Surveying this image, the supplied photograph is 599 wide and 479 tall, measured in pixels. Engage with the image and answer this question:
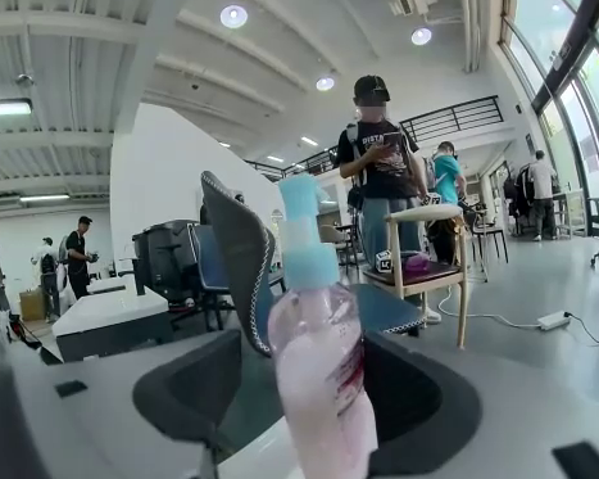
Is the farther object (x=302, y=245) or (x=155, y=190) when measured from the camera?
(x=155, y=190)

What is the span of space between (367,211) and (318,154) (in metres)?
6.400

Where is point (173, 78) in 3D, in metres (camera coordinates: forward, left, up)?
(3.924, 3.541, 4.542)

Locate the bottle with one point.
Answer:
[322, 365]

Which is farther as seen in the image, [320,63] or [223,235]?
[320,63]

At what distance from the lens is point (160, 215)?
8.166 ft

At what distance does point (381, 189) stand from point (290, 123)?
7269mm

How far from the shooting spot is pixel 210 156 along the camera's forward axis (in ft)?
11.500

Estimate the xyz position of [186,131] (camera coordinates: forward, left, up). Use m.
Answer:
(3.072, 2.132, 2.043)

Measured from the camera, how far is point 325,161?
21.897 feet

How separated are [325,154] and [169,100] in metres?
5.520

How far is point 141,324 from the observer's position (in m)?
0.503

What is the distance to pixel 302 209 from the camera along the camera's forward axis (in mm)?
92

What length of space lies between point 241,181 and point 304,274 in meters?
4.435

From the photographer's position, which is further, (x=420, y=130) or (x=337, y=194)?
(x=337, y=194)

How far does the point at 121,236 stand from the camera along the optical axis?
6.221ft

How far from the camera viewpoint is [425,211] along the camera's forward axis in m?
0.604

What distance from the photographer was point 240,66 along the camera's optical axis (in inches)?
171.02
